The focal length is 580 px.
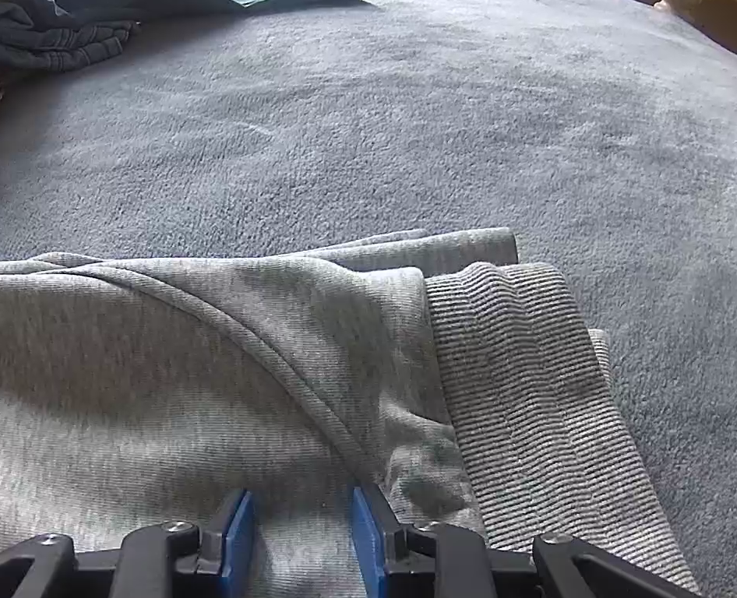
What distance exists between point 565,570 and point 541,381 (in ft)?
0.264

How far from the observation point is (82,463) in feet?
0.487

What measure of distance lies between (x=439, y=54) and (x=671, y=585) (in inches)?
17.01

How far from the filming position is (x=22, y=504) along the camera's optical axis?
0.441ft

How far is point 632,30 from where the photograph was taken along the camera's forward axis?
560 millimetres

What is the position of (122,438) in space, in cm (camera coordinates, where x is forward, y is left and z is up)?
(15.6, 7.2, -4.0)

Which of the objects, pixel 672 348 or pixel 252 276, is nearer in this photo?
pixel 252 276

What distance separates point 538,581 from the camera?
0.082 m

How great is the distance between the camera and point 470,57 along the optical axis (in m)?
0.427

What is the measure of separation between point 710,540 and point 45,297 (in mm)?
239

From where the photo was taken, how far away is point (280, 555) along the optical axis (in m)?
0.141

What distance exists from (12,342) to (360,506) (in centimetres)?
13.0

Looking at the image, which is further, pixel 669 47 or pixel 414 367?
pixel 669 47

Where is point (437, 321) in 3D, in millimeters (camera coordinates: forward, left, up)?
(159, -19, -6)

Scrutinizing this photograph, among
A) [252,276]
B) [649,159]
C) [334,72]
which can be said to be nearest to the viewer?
[252,276]

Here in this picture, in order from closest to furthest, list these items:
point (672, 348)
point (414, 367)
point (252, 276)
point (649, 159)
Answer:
point (414, 367) → point (252, 276) → point (672, 348) → point (649, 159)

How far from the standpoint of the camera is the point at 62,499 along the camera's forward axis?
5.48 inches

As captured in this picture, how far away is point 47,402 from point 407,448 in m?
0.112

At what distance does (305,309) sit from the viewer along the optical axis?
6.88 inches

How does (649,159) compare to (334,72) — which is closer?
(649,159)

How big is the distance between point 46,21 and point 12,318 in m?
0.372

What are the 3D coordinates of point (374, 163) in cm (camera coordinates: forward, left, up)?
(30.5, -0.4, 7.2)

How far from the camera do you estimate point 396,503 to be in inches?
5.66
